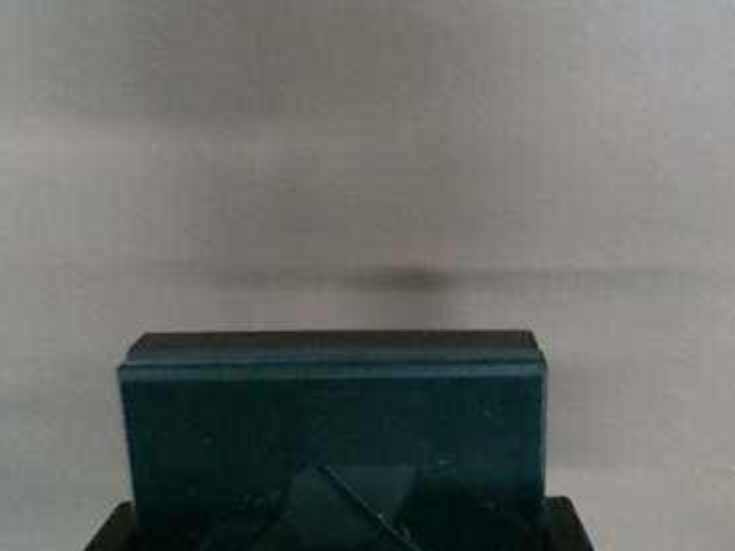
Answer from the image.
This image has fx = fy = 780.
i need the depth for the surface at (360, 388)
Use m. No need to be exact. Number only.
0.13
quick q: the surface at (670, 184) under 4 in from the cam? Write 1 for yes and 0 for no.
0
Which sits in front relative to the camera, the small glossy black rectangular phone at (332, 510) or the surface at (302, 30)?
small glossy black rectangular phone at (332, 510)
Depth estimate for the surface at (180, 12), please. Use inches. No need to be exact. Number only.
6
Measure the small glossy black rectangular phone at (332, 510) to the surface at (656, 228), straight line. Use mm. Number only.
95
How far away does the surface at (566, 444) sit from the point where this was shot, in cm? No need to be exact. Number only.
20
